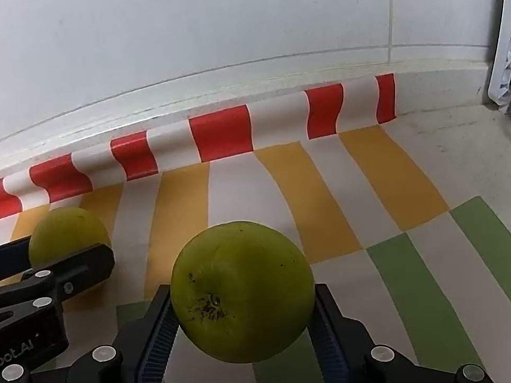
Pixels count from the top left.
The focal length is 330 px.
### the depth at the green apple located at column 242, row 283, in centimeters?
9.2 cm

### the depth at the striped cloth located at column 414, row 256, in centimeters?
15.8 cm

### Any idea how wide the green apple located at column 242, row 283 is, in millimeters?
47 mm

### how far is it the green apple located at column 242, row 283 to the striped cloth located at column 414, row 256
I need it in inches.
4.5 in

